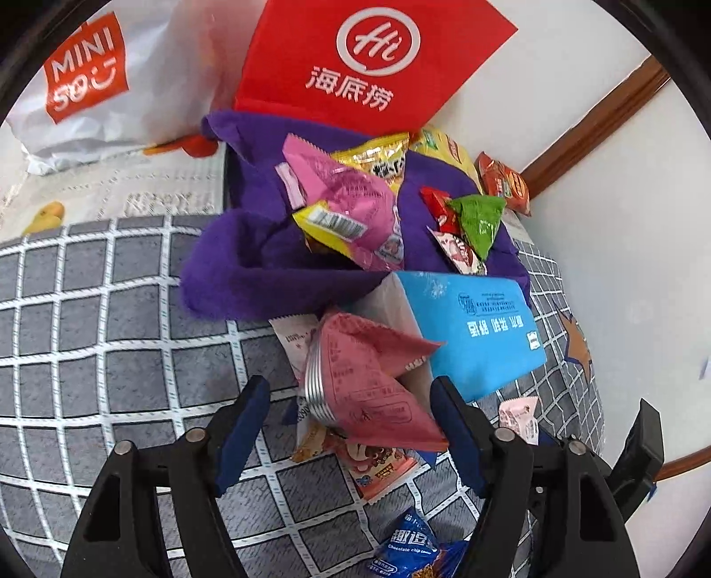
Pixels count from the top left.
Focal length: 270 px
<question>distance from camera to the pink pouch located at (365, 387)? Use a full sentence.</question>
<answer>The camera sees the pink pouch located at (365, 387) at a depth of 0.101 meters.</answer>
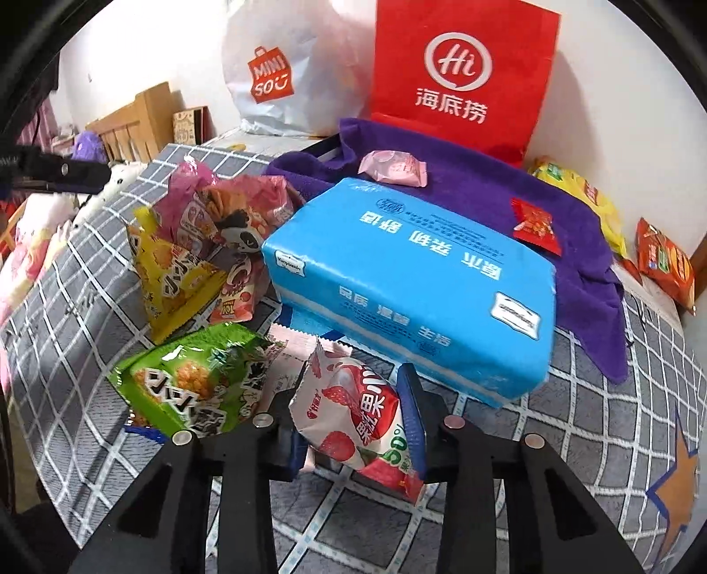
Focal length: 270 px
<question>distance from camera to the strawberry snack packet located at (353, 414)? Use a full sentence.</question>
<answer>The camera sees the strawberry snack packet located at (353, 414) at a depth of 0.091 meters.</answer>
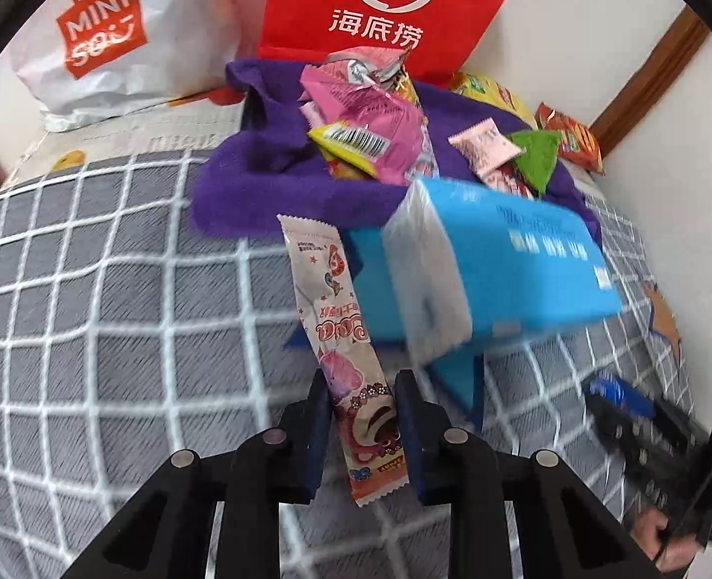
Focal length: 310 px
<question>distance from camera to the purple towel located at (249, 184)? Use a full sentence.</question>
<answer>The camera sees the purple towel located at (249, 184) at a depth of 0.138 meters.</answer>
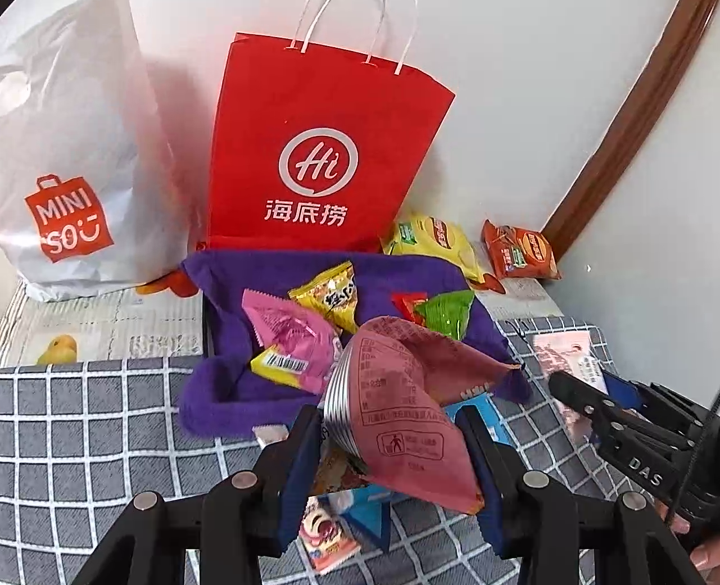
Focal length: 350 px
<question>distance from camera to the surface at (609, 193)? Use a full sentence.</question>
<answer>The camera sees the surface at (609, 193) at a depth of 0.572 meters.</answer>
